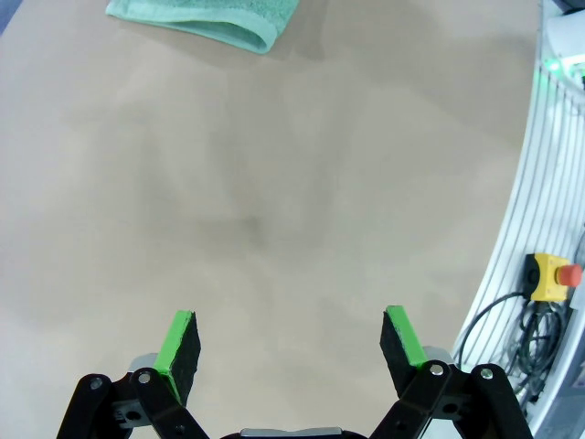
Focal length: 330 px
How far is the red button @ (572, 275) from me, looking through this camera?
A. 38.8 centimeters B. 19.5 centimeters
A
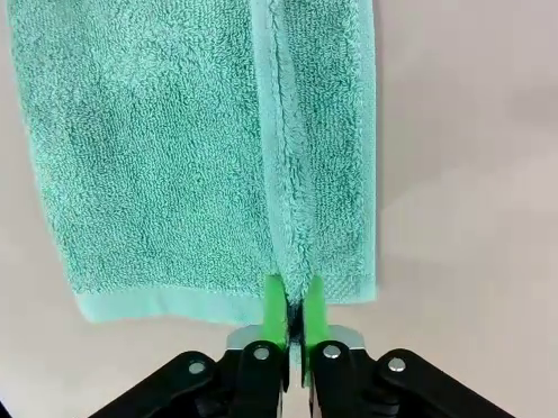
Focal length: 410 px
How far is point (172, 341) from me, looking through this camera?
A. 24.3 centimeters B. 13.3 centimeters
A
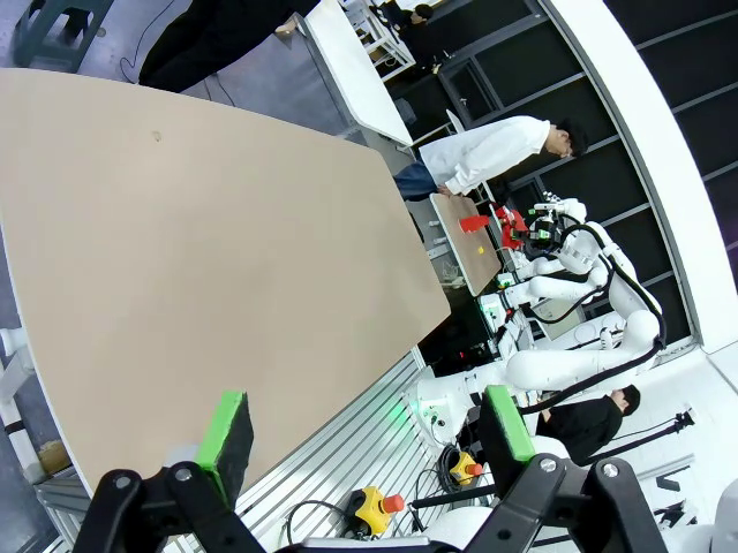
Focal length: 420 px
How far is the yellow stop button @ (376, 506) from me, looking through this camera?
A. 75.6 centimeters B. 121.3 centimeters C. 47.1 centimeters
A
